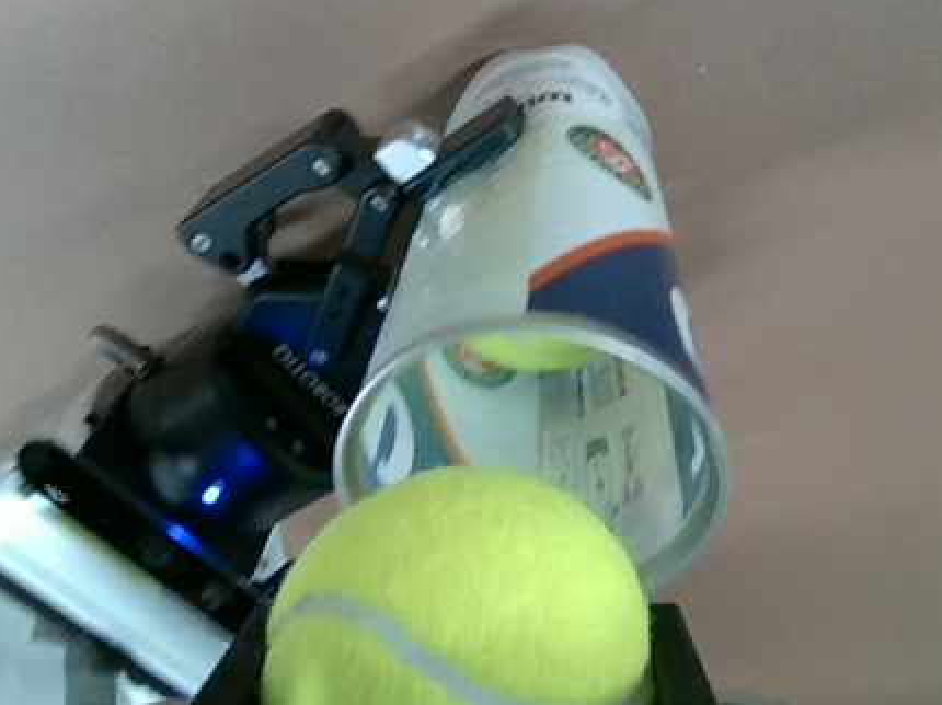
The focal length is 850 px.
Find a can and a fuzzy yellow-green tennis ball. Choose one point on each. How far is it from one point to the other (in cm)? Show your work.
Can: at (548, 248), depth ~ 18.2 cm
Fuzzy yellow-green tennis ball: at (456, 692), depth ~ 11.8 cm
Offset across the image ~ 7.0 cm
Depth offset = 18.2 - 11.8 = 6.4 cm
Distance = sqrt(offset across the image**2 + depth offset**2) = sqrt(7.0**2 + 6.4**2) = 9.5 cm
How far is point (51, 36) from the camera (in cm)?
32.2
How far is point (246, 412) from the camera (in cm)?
26.9
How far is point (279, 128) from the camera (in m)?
0.343
